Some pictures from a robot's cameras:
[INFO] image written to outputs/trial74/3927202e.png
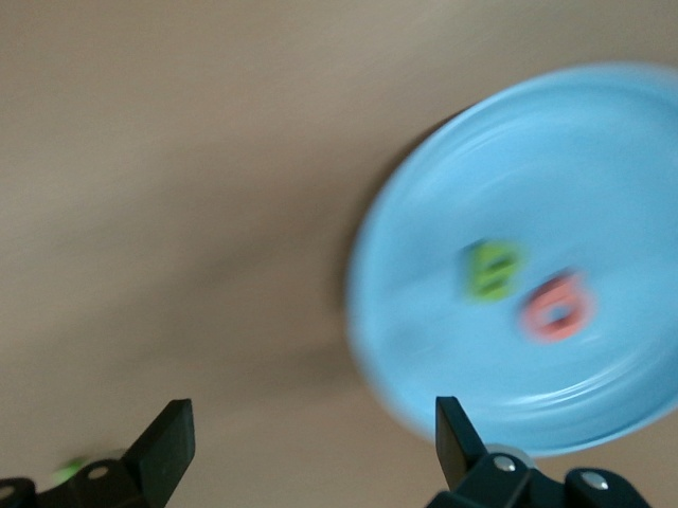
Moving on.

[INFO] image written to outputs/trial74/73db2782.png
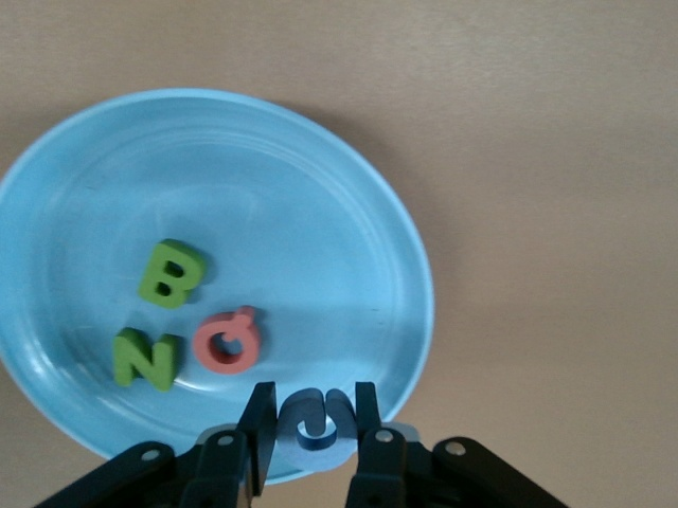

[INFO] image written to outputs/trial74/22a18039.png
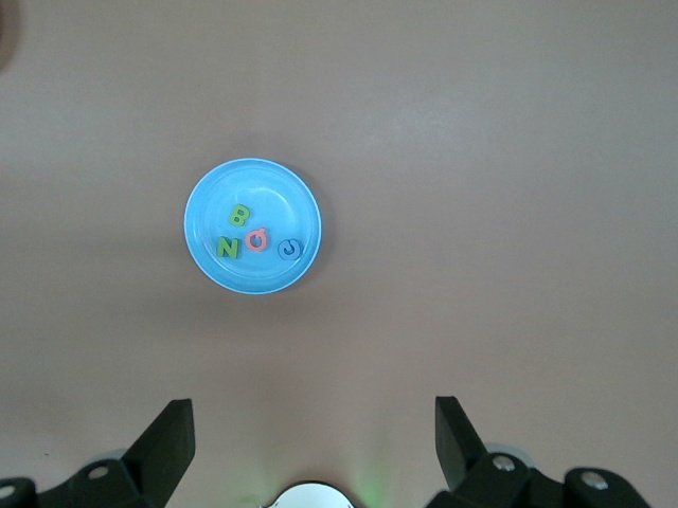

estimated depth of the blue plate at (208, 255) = 61.0 centimeters.
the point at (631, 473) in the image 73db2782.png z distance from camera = 25.1 centimeters.
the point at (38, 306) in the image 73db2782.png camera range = 19.0 centimeters.
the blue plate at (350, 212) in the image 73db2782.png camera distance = 18.3 centimeters.
